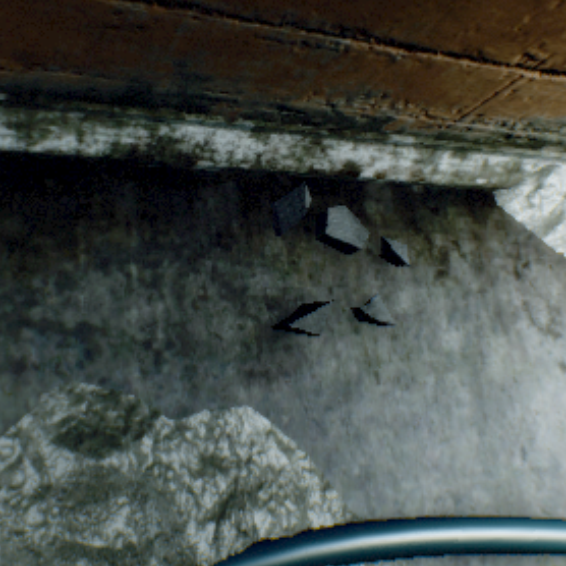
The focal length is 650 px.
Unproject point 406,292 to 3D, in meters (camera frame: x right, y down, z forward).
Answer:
(0.39, 0.01, 2.15)

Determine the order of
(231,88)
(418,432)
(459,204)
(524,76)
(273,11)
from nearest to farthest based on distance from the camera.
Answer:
(273,11), (231,88), (524,76), (418,432), (459,204)

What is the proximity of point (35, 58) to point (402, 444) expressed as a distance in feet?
4.80

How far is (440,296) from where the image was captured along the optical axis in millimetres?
2206

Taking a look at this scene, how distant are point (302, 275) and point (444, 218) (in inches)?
24.4

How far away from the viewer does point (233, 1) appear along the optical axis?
1308mm

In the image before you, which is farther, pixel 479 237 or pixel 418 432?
pixel 479 237

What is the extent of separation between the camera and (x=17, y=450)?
1.56 meters

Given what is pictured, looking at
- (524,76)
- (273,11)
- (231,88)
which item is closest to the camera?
(273,11)

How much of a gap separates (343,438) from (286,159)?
83cm

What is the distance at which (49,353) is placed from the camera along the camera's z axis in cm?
165

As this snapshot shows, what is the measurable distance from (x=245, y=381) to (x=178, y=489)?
1.09 feet

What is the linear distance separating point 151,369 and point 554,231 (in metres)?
1.59

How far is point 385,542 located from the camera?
1810 millimetres

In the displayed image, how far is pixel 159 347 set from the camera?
177 cm

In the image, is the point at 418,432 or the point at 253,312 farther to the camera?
the point at 418,432

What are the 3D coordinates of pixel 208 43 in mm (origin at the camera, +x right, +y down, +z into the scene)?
(-175, -565, 1453)

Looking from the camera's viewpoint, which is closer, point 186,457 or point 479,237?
point 186,457

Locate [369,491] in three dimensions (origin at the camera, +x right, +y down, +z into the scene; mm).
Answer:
(233, 557, 1932)

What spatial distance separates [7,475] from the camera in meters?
1.53

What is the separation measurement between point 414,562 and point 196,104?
139 cm

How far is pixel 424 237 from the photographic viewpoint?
2239 mm

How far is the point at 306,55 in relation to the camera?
1.55 metres
